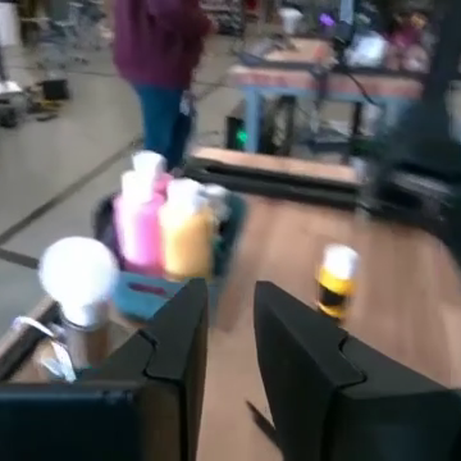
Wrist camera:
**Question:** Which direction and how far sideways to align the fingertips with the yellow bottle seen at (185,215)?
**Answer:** left 0.023 m

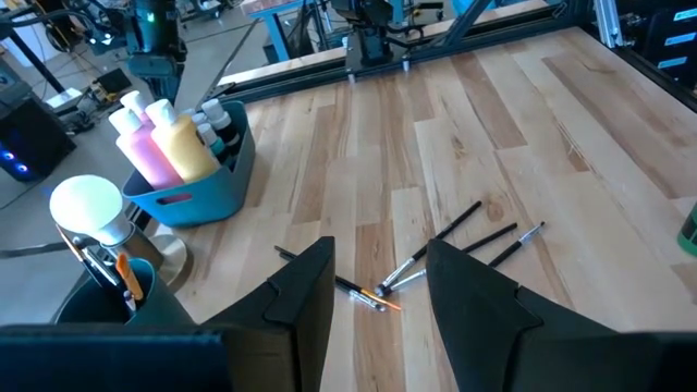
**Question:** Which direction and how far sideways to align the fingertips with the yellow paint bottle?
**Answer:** left 0.212 m

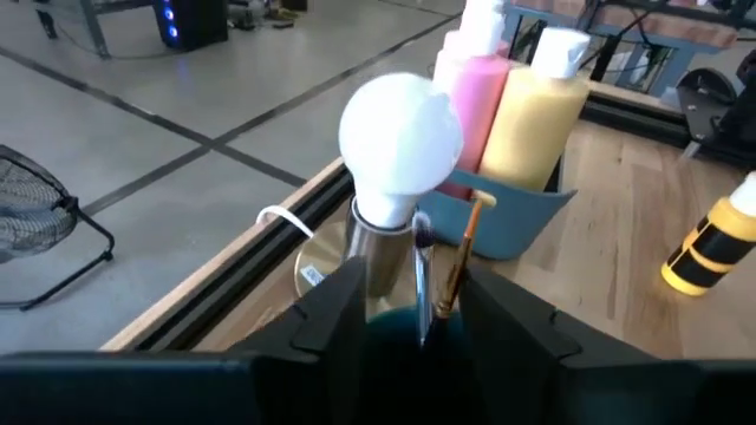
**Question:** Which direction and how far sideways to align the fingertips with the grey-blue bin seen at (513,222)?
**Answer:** right 0.083 m

